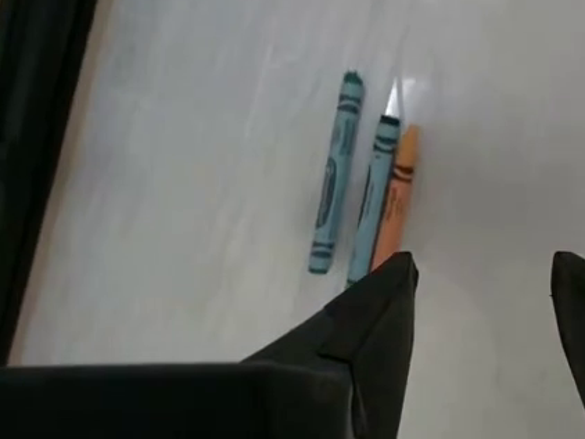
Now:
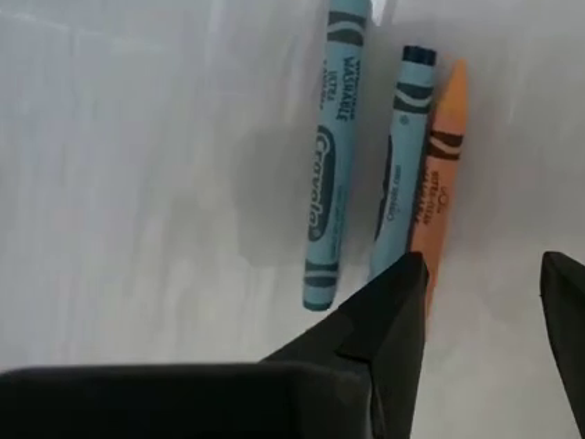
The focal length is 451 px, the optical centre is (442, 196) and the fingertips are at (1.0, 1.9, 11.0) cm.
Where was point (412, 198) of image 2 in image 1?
[381, 204]
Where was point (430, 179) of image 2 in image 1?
[391, 193]
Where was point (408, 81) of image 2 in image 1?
[382, 134]
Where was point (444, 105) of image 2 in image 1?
[402, 150]
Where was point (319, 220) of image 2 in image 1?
[322, 215]
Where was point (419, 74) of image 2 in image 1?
[389, 131]
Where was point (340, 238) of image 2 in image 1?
[336, 226]
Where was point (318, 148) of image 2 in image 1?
[327, 171]
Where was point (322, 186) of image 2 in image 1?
[326, 194]
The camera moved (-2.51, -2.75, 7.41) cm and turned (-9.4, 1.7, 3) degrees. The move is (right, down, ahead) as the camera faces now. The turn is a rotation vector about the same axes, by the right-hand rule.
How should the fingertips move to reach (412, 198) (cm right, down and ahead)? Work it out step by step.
In image 1: (381, 204)
Lens distortion: small
Corrected for the turn = (381, 204) rotated by (9.4, -1.7, -3) degrees = (365, 133)
Parallax in y = 133 - 198 = -65 px
Pixels from centre = 133 - 196 = -63 px
Depth = (focal length · move down - pixels from centre · move ahead) / parallax = (451 · (-2.75) - (-63) · 7.41) / (-65) = (-1240.25 - (-466.83)) / (-65) = -773.42 / (-65) = 11.9 cm
Right of the camera = (x - centre x) · depth / focal length = (412 - 442) · 11.9 / 451 = -0.8 cm
Down from the camera = (y - centre y) · depth / focal length = (198 - 196) · 11.9 / 451 = 0.1 cm
Offset = (right, down, depth) - fingertips = (-0.8, 0.1, 11.9) - (1.0, 1.9, 11.0) = (-1.8, -1.8, 0.9) cm
Between the fingers? no
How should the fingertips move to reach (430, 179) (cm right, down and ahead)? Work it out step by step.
In image 1: (391, 193)
Lens distortion: small
Corrected for the turn = (391, 193) rotated by (9.4, -1.7, -3) degrees = (374, 121)
Parallax in y = 121 - 179 = -58 px
Pixels from centre = 121 - 196 = -75 px
Depth = (focal length · move down - pixels from centre · move ahead) / parallax = (451 · (-2.75) - (-75) · 7.41) / (-58) = (-1240.25 - (-555.75)) / (-58) = -684.5 / (-58) = 11.8 cm
Right of the camera = (x - centre x) · depth / focal length = (430 - 442) · 11.8 / 451 = -0.3 cm
Down from the camera = (y - centre y) · depth / focal length = (179 - 196) · 11.8 / 451 = -0.4 cm
Offset = (right, down, depth) - fingertips = (-0.3, -0.4, 11.8) - (1.0, 1.9, 11.0) = (-1.3, -2.3, 0.8) cm
Between the fingers? no
